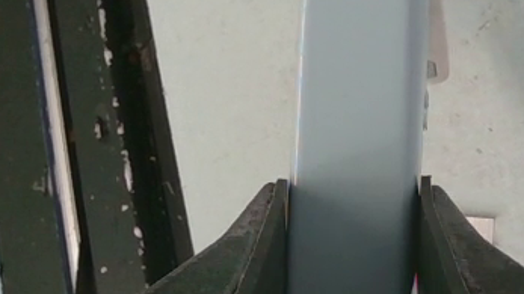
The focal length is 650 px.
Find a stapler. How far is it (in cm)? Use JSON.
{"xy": [357, 156], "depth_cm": 13.7}
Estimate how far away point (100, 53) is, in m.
0.40
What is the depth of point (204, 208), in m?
0.35
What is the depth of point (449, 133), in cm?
29.6
